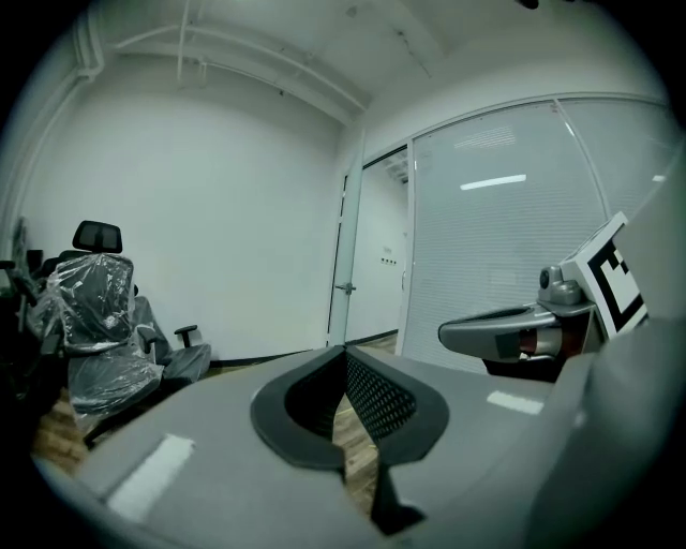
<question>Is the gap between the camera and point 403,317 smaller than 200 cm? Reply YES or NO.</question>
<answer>YES.</answer>
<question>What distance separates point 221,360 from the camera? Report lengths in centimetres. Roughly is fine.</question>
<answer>I'd say 118 cm.</answer>
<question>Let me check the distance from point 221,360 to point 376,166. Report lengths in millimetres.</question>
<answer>Somewhere around 2442 mm.</answer>
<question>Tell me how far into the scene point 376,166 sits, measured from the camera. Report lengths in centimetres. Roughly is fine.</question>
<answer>Depth: 149 cm.</answer>
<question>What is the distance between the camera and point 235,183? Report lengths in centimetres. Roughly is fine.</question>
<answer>119 cm from the camera.</answer>
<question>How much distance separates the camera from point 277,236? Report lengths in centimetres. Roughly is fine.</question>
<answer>Around 147 cm.</answer>
